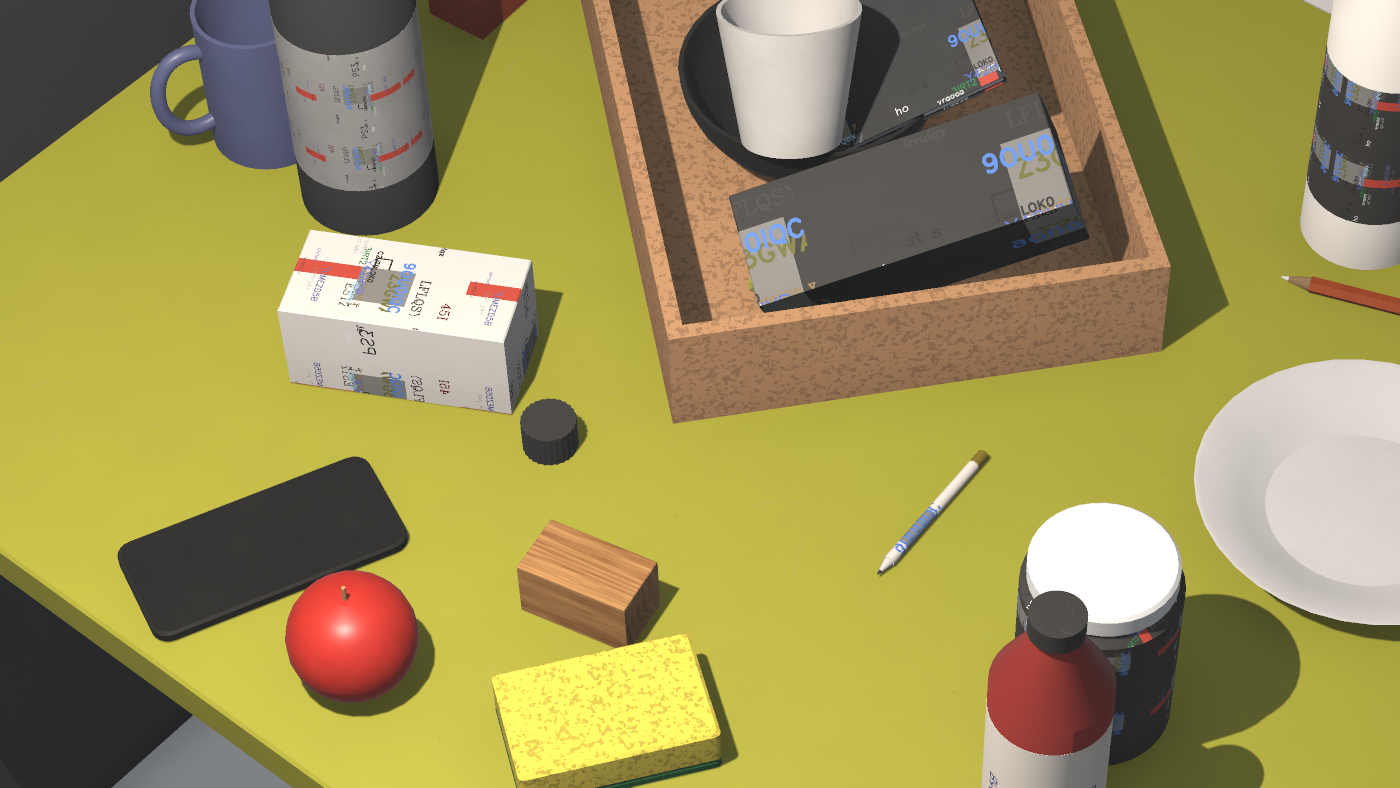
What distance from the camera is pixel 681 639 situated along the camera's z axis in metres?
1.843

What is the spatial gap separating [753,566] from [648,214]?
232mm

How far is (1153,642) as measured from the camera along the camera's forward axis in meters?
1.736

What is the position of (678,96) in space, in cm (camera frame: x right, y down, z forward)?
(-1.4, -19.4, 216.9)

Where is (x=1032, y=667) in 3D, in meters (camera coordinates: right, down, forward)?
(0.167, 0.137, 1.665)

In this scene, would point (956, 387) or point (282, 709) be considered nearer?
point (282, 709)

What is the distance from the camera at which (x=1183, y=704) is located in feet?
6.042

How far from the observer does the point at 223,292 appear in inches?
81.49

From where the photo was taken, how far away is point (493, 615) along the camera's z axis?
1.897 metres

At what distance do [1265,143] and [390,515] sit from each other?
62.0cm

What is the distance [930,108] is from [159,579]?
1.817 feet

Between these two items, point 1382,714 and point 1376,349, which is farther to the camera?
point 1376,349

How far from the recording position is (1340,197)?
2017 mm

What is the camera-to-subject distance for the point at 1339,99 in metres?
1.967

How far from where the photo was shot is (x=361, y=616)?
1.816 metres

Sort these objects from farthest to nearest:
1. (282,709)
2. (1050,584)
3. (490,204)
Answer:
(490,204)
(282,709)
(1050,584)

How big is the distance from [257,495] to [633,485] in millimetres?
221

